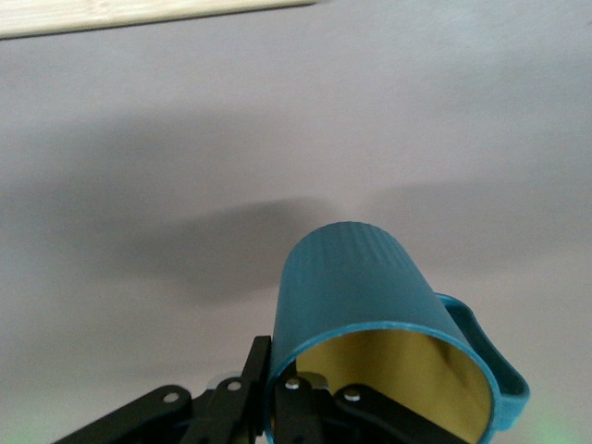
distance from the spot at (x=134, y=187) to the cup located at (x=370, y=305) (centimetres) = 23.0
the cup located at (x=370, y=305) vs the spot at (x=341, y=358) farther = spot at (x=341, y=358)
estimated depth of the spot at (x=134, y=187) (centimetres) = 28.3
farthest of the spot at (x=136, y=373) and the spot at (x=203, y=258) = spot at (x=136, y=373)
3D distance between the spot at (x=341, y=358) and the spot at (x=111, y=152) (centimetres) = 22.3
